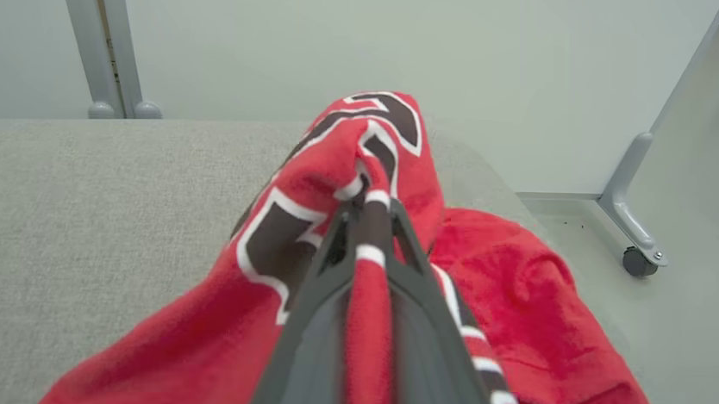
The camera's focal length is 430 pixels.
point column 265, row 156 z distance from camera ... 389 mm
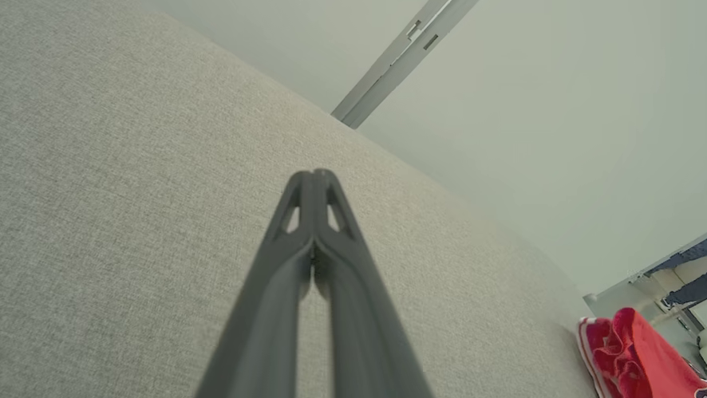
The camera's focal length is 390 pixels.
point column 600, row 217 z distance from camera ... 1127 mm
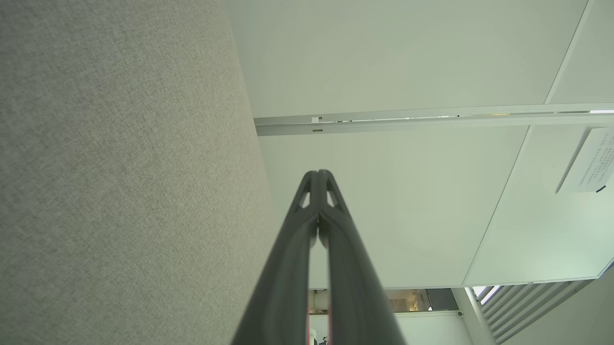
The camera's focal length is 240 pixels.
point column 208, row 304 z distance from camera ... 273 mm
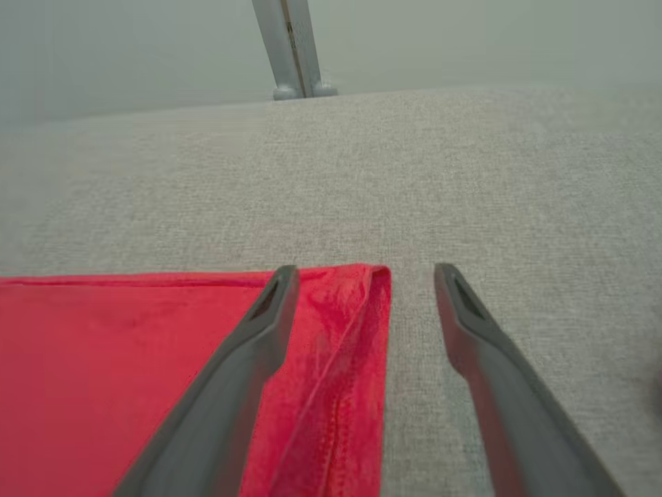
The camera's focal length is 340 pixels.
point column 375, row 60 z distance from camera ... 517 mm
